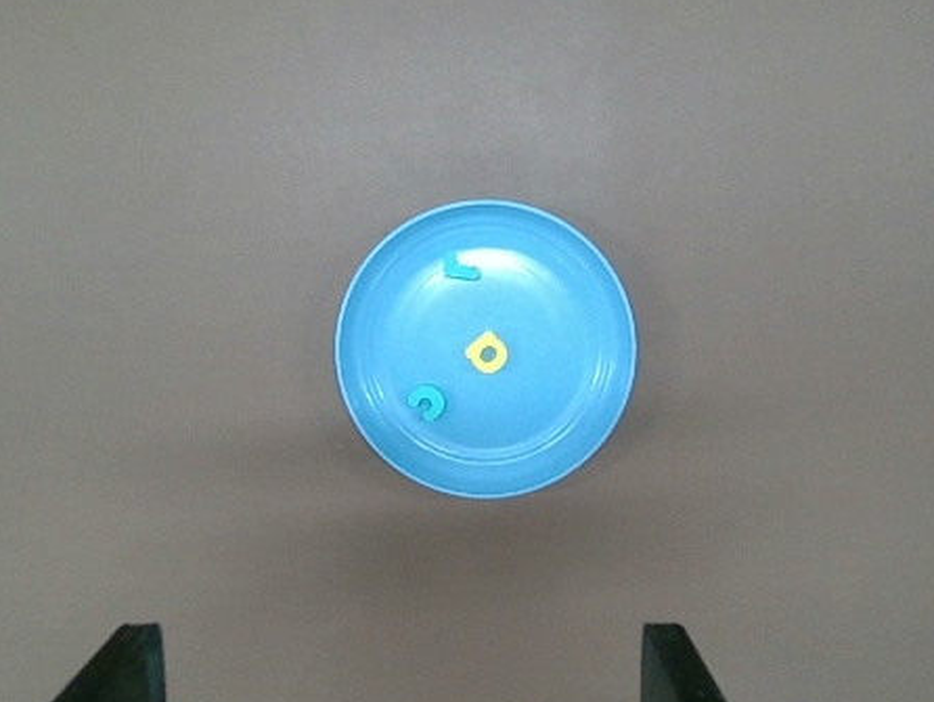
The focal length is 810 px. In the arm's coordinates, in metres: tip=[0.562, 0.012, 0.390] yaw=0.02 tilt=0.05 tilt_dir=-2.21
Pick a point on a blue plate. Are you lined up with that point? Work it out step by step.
Blue plate: at (484, 344)
Going straight down, the gripper lands at: (459, 352)
Offset right in the image ≈ 0.017 m
Offset up in the image ≈ 0.006 m
Image right, in the arm's axes = (cos(yaw), sin(yaw)) = (cos(0.02), sin(0.02)) = (1.000, 0.020)
Image up, in the arm's axes = (-sin(yaw), cos(yaw)) = (-0.020, 1.000)
Move = offset right × image right + offset up × image up = 0.017 × (1.000, 0.020) + 0.006 × (-0.020, 1.000) = (0.017, 0.006) m
Target = tip + move = (0.562, 0.012) + (0.017, 0.006) = (0.579, 0.018) m
Length of the move = √(0.017² + 0.006²) = 0.018 m
Lined up (within 0.02 m)? 0.018 < 0.02, so yes
